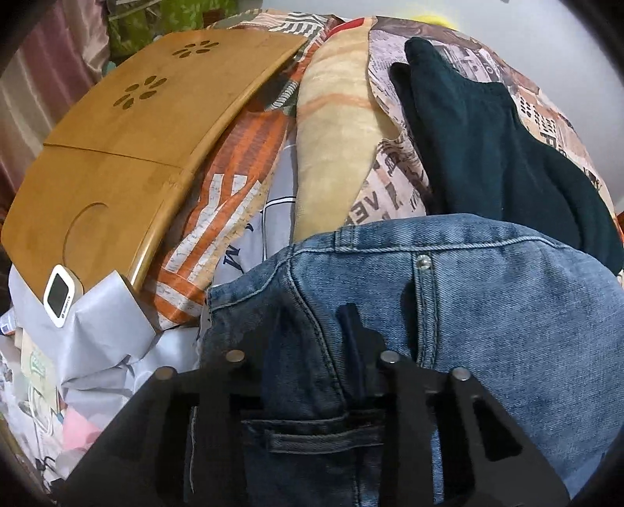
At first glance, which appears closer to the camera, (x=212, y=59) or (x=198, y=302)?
(x=198, y=302)

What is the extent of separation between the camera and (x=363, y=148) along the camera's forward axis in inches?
5.92

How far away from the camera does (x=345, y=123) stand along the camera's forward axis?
16.2 centimetres

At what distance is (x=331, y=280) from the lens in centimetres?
10.8

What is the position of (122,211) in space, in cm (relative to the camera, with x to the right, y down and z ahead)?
(-15.1, -3.1, 14.3)

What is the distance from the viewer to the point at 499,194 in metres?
0.149

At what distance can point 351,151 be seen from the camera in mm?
150

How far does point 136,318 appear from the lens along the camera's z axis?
0.401ft

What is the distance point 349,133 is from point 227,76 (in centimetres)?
18.7

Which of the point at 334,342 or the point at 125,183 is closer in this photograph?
the point at 334,342

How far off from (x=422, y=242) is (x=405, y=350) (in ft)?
0.165

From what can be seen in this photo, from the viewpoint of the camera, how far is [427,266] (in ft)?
0.326

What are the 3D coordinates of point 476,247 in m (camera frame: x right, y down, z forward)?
(0.078, -0.002, 0.096)

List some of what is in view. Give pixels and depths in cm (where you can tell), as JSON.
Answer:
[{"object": "beige roll", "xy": [335, 137], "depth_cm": 15.9}, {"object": "wooden lap tray", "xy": [117, 137]}, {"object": "dark teal garment", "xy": [488, 137], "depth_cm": 16.9}]

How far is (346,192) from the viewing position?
0.460ft

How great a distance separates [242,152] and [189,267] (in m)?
0.120

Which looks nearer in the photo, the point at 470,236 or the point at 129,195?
the point at 470,236

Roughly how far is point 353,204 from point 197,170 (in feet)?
0.434
